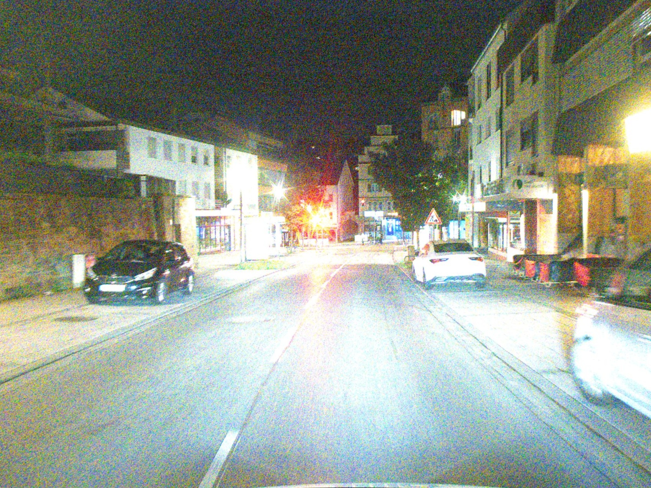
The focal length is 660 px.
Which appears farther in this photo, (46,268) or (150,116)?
(150,116)

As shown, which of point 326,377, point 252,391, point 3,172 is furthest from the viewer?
point 3,172

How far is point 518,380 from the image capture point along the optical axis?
7.51 metres

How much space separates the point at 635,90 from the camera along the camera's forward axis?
54.3ft

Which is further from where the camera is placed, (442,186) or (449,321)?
(442,186)

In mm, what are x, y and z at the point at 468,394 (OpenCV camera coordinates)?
(1488, 1497, 6798)

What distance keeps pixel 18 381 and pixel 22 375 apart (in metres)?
0.33

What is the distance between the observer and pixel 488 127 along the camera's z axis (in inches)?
1669

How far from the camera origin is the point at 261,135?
78744 mm

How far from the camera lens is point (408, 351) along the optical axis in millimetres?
9333

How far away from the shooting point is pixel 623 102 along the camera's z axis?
17464 mm

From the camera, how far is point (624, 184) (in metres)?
17.3

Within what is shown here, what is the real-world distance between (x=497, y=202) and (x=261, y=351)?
22786 mm

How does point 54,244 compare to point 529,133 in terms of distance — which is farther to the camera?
point 529,133

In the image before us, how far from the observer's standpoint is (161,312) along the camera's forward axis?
14710mm

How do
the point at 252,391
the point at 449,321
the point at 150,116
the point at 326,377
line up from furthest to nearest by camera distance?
the point at 150,116
the point at 449,321
the point at 326,377
the point at 252,391

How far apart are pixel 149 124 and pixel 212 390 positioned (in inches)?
1947

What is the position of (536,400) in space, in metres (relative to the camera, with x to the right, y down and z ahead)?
(2.13, 1.51, 6.56)

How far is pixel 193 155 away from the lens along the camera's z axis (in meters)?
57.7

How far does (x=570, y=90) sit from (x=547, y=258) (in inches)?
229

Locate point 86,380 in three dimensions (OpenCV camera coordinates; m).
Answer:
(-2.74, 1.50, 7.67)

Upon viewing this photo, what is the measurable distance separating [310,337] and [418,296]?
8.72 meters

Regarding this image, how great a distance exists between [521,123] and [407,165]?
20.5 ft
